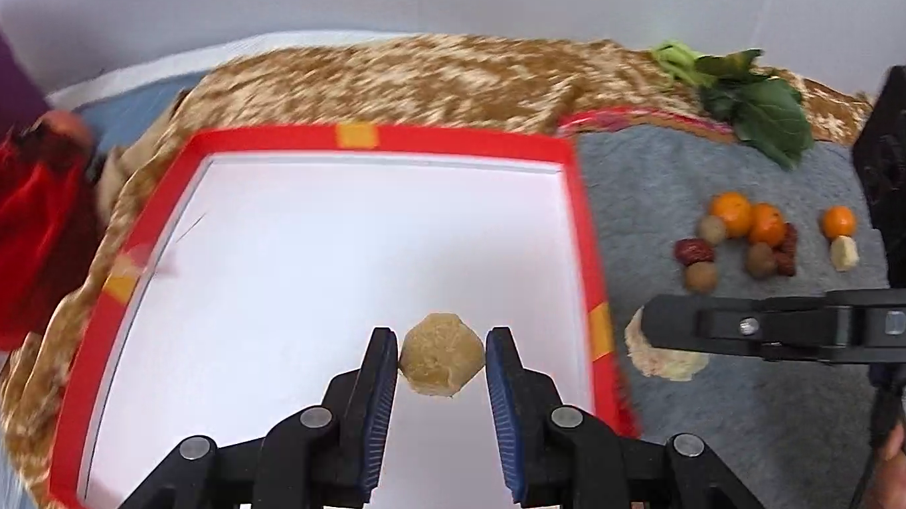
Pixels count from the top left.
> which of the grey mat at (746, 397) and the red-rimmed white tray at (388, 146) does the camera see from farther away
That would be the red-rimmed white tray.
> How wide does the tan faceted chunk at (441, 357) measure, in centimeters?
The tan faceted chunk at (441, 357): about 2.6 cm.
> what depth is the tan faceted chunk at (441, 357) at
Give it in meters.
It's roughly 0.116 m from the lens.
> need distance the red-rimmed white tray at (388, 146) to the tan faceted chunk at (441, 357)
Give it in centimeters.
~17.6 cm
